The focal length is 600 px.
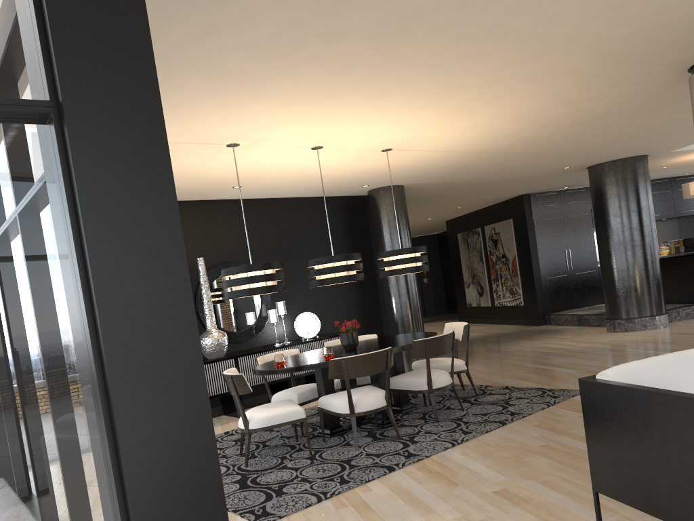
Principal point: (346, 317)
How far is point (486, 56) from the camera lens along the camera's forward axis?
3949mm

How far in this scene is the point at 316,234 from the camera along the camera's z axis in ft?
28.3

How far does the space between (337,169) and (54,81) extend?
5.33m

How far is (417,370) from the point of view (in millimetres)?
6014

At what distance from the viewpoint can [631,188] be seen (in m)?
9.39

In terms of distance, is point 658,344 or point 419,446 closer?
point 419,446

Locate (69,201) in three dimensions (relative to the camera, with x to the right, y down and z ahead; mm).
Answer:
(-842, -354, 1814)

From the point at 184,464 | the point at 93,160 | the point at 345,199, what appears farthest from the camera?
the point at 345,199

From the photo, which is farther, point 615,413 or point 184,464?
point 615,413

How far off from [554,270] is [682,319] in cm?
291

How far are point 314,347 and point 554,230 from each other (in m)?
7.00

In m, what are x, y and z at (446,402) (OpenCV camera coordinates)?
(1.05, 0.89, 6.29)

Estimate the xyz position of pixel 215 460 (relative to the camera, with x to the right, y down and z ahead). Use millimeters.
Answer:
(-434, 471, 1979)

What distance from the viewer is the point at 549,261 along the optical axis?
12.4 m

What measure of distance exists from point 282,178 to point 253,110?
261 centimetres

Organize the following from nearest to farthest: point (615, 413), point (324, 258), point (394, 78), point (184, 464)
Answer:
1. point (184, 464)
2. point (615, 413)
3. point (394, 78)
4. point (324, 258)

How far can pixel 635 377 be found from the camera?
2.84 meters

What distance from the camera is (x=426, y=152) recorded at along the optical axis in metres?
6.71

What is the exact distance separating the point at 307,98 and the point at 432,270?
16.3 meters

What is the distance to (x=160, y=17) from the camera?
279 cm

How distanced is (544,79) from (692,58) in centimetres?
119

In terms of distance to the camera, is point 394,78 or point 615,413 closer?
point 615,413

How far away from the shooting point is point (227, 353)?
766 cm
